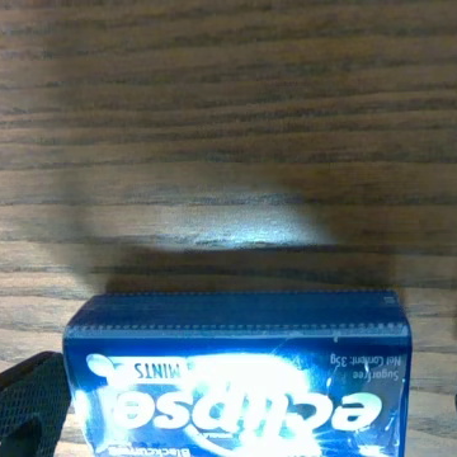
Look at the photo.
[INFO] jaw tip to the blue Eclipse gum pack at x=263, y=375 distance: 0.006 meters.
